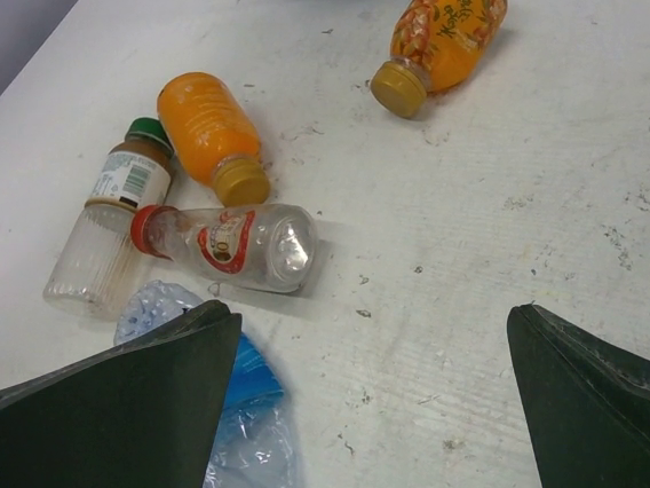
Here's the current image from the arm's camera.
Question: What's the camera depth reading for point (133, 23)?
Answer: 0.644 meters.

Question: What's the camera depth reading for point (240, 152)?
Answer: 0.386 meters.

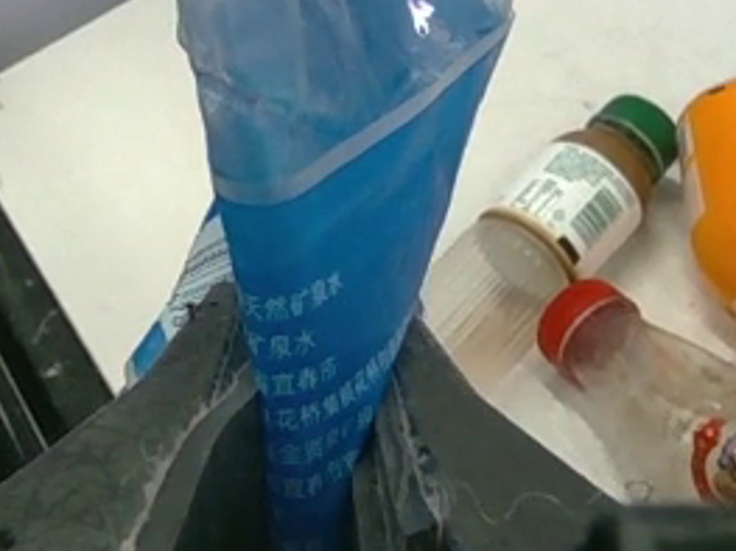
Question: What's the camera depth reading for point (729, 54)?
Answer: 0.606 meters.

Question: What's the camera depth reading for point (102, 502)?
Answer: 0.083 meters.

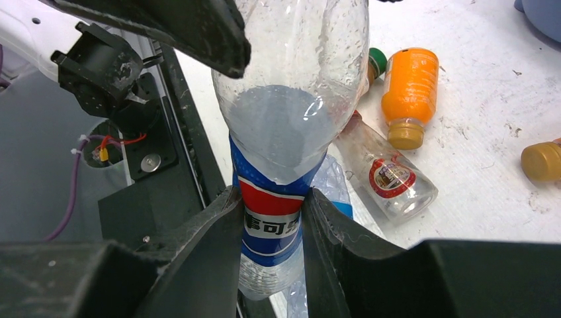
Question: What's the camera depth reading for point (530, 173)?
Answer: 0.305 meters.

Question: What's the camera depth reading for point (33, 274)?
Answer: 0.031 meters.

